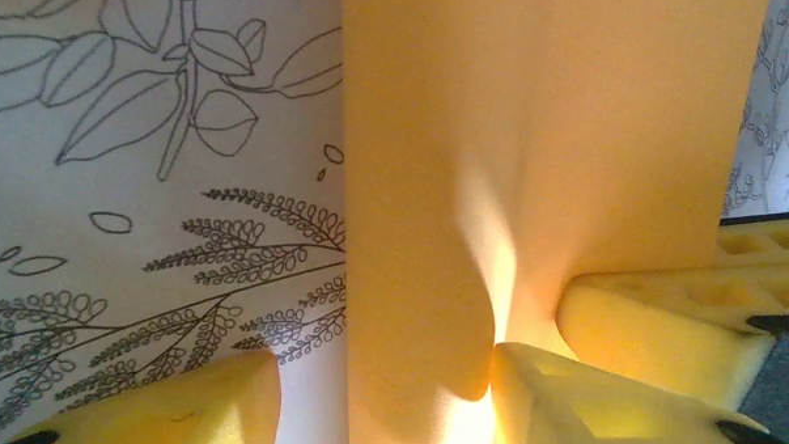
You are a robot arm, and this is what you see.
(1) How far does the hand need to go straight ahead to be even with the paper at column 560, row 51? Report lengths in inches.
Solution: 1.0
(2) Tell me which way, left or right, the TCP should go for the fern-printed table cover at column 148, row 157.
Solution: left
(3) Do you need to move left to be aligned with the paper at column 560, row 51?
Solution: no
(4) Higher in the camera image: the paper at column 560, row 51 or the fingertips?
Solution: the paper at column 560, row 51
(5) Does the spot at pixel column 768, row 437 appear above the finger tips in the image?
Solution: no
